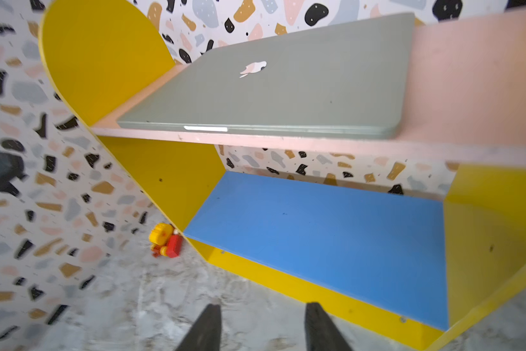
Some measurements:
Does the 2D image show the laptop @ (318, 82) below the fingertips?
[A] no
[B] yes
[A]
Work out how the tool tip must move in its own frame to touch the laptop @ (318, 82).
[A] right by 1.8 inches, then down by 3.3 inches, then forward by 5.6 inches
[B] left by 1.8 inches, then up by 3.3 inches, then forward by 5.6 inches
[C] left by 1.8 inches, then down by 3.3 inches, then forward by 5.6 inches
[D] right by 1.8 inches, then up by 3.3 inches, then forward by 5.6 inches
[D]
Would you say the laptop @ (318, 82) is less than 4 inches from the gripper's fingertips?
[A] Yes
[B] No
[B]
